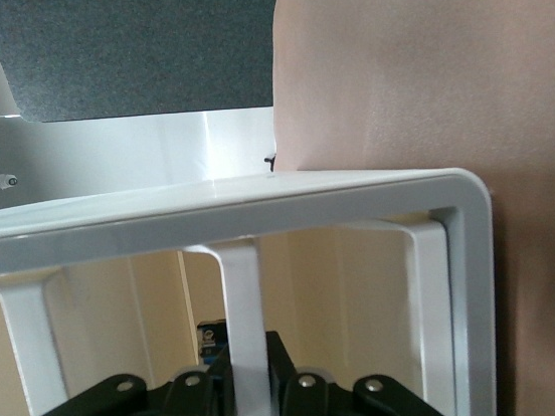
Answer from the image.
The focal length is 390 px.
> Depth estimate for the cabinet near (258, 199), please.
Roughly 11.7 centimeters
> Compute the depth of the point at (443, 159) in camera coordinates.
Roughly 17.0 centimeters
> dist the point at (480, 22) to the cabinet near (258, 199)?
Roughly 10.4 centimeters
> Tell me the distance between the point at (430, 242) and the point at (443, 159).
Roughly 5.2 centimeters
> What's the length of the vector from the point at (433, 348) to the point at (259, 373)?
Roughly 6.5 centimeters
